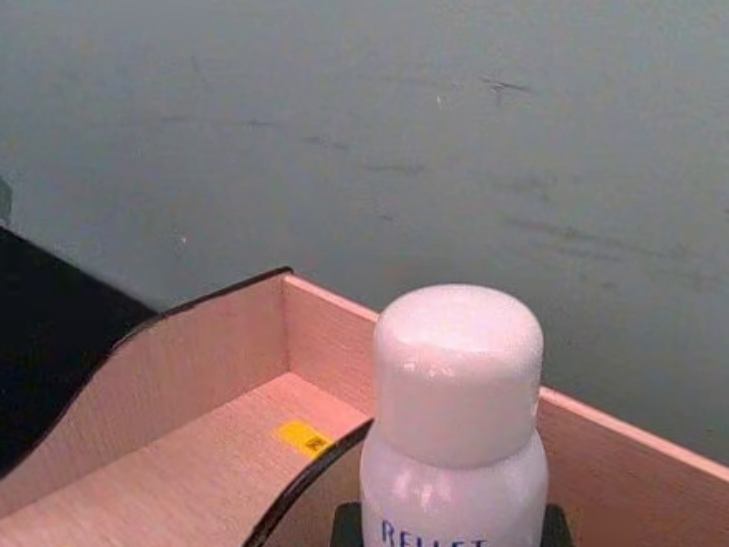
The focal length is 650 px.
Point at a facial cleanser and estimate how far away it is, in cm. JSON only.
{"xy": [454, 420], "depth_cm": 11.3}
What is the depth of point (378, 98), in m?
0.33
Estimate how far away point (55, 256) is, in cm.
67.0
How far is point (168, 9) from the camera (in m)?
0.41
